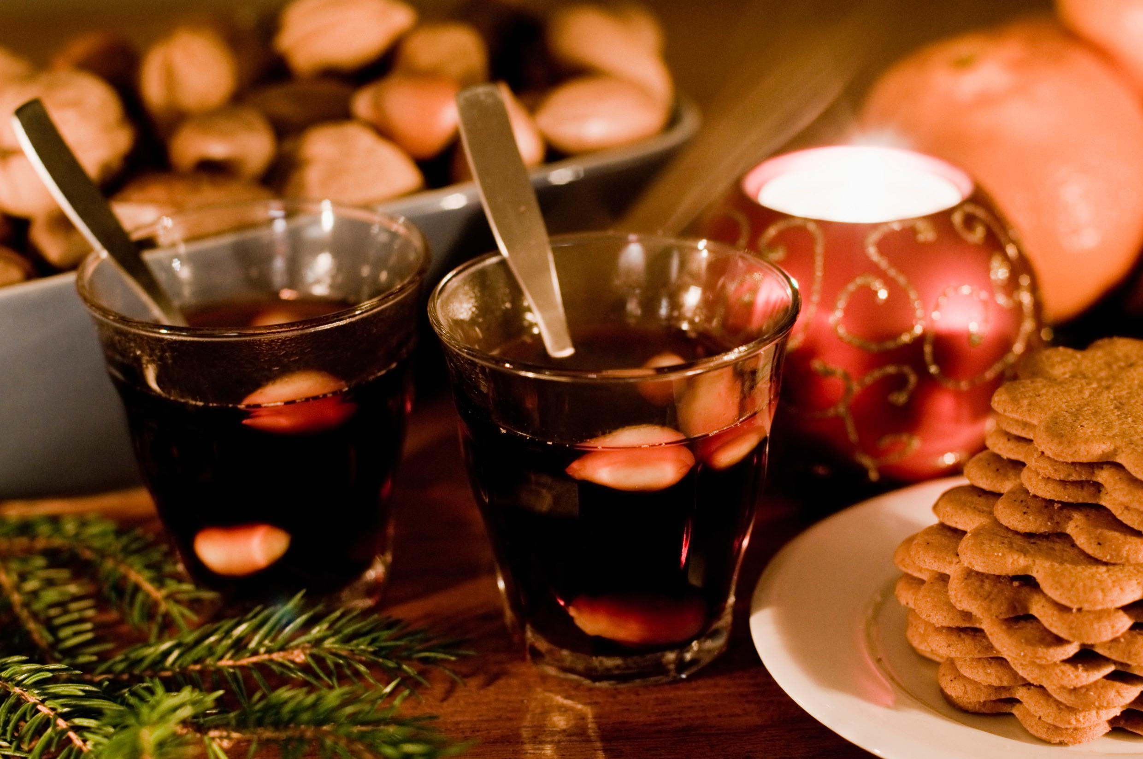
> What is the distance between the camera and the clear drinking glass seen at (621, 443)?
approx. 31.3 cm
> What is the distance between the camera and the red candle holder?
approx. 36.4 cm
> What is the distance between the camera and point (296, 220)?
approx. 39.5 cm
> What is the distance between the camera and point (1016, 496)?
approx. 31.0 cm
